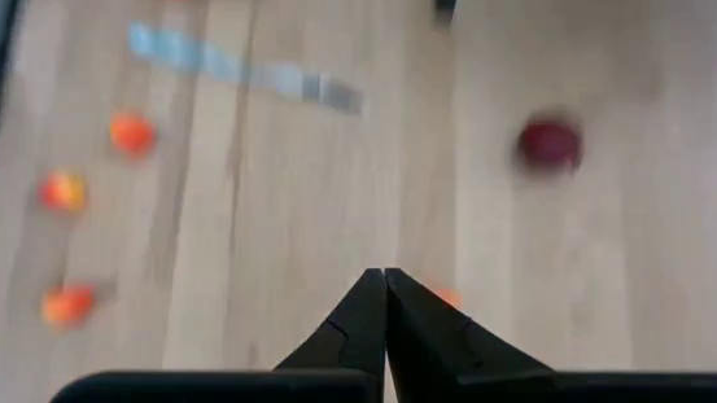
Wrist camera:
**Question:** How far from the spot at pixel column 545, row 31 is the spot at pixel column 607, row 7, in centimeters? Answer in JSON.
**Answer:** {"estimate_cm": 6.7}

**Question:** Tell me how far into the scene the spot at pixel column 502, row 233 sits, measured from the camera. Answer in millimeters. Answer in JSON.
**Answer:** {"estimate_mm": 356}

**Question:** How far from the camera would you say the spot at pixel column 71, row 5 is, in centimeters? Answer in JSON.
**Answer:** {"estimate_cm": 40.3}

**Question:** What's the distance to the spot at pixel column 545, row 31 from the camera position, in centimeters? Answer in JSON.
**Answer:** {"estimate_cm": 40.2}

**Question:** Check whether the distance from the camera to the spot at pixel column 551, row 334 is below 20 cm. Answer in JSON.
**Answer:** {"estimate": false}

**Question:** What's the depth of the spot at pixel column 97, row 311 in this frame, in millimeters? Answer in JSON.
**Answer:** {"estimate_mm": 334}

